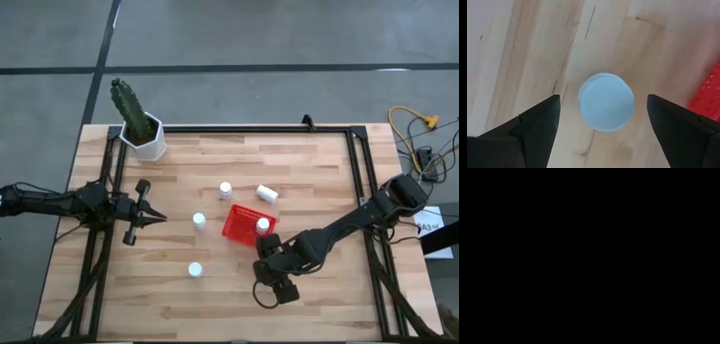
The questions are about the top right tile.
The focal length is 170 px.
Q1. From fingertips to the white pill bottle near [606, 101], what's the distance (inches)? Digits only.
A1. 0.2

